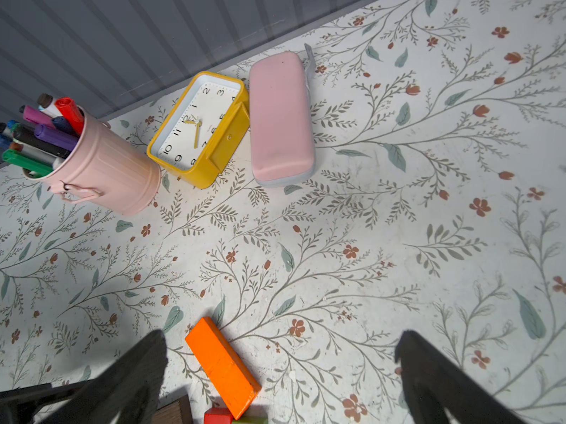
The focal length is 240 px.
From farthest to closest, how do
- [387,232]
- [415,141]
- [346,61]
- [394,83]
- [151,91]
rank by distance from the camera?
[151,91] > [346,61] > [394,83] > [415,141] > [387,232]

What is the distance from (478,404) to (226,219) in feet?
0.917

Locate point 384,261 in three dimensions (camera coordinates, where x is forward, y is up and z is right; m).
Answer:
(0.238, -0.046, 0.102)

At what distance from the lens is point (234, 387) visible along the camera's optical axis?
22.8cm

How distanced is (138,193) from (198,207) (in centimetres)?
8.7

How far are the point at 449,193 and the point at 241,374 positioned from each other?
0.266 m

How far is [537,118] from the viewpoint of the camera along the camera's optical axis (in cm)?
23.9

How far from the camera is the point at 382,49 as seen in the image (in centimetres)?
32.4

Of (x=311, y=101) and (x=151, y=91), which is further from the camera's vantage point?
(x=151, y=91)

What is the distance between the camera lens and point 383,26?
1.104 ft

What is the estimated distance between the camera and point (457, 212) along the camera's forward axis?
23.3 centimetres

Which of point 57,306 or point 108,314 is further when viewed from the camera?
point 57,306

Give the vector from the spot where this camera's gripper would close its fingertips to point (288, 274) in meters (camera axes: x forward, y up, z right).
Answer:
(0.166, -0.015, 0.005)

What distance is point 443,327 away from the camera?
208mm

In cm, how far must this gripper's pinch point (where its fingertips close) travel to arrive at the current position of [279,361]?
16.6

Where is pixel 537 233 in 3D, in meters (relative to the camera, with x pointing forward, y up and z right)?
(0.209, -0.017, 0.227)

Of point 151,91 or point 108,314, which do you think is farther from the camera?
point 151,91

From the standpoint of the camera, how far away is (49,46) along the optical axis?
0.374m

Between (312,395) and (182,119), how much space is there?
35.6 centimetres

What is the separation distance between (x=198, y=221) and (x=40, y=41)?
14.68 inches

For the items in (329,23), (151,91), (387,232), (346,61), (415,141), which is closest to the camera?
(387,232)

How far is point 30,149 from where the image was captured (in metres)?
0.244

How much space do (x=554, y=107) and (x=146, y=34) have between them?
541 mm

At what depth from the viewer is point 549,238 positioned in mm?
206

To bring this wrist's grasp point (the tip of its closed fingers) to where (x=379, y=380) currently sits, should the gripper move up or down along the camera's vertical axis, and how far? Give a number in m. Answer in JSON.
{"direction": "down", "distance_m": 0.088}

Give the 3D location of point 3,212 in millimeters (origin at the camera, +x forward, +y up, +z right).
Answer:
(454, 0, -528)

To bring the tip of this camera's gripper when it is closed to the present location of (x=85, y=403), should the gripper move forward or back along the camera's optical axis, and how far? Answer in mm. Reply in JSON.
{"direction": "back", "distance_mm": 33}
